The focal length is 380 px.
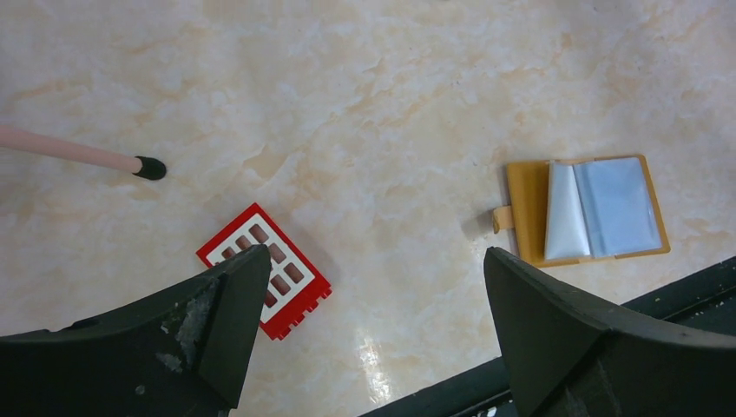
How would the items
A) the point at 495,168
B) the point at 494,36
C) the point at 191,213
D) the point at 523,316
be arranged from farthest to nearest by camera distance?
the point at 494,36 > the point at 495,168 > the point at 191,213 > the point at 523,316

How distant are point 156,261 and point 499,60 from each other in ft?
1.284

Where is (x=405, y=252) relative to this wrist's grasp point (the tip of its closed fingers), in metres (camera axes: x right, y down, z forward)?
(0.030, 0.022, 0.203)

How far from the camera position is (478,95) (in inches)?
15.28

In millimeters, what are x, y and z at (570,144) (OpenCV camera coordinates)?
(204, -67, 388)

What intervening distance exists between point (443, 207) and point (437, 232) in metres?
0.025

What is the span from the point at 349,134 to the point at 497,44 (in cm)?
19.2

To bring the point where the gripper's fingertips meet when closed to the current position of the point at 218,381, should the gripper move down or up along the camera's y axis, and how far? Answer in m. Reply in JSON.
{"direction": "down", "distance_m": 0.029}

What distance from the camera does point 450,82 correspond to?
38.8 centimetres

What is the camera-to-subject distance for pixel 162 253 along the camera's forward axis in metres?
0.331

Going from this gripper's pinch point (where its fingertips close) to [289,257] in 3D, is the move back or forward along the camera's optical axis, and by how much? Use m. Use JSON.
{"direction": "forward", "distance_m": 0.160}

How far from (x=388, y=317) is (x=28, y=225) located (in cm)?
32.8

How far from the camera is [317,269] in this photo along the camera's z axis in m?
0.310

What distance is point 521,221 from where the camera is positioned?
0.356 metres

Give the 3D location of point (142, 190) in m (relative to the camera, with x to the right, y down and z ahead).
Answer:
(-0.211, -0.016, 0.340)

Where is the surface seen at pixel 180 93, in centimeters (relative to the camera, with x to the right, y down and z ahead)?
(-18.8, -11.1, 36.0)

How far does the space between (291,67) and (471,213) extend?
0.230m

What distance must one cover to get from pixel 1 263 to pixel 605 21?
64.5 cm

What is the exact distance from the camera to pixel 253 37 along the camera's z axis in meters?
0.377

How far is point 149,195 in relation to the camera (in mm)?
340

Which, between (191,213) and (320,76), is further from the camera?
(320,76)

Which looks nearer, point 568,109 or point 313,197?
point 313,197

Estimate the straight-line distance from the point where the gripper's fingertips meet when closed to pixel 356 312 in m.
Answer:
0.203

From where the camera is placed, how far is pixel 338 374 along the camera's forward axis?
32.7 centimetres

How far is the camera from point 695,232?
38.3cm

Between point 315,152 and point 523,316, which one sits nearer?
point 523,316

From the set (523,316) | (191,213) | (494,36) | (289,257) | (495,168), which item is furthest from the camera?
(494,36)
